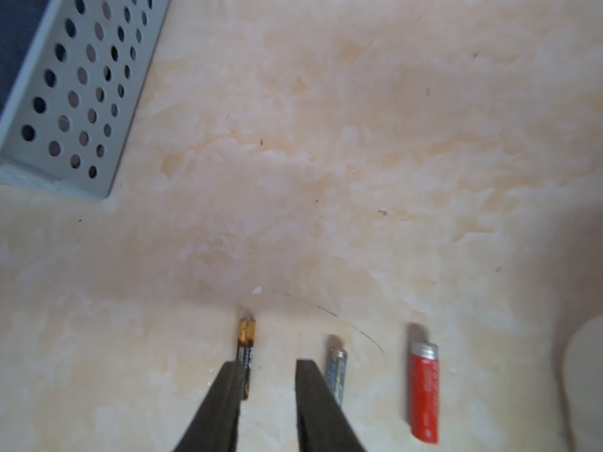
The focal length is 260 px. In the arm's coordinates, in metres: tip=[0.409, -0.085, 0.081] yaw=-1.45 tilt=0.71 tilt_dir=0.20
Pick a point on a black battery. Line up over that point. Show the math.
Black battery: at (246, 351)
Spot straight below the gripper: (271, 340)
Gap right in the image ≈ -0.016 m
Gap up in the image ≈ -0.005 m
Image right, in the arm's axes = (cos(yaw), sin(yaw)) = (cos(-1.45), sin(-1.45)) = (0.121, -0.993)
Image up, in the arm's axes = (-sin(yaw), cos(yaw)) = (0.993, 0.121)
Move = gap right · image right + gap up · image up = -0.016 · (0.121, -0.993) + (-0.005) · (0.993, 0.121) = (-0.007, 0.015) m
New position = tip + move = (0.409, -0.085) + (-0.007, 0.015) = (0.402, -0.070) m
Distance to move = √((-0.007)² + 0.015²) = 0.017 m
Lined up to begin with (within 0.02 m)? 0.017 < 0.02, so yes
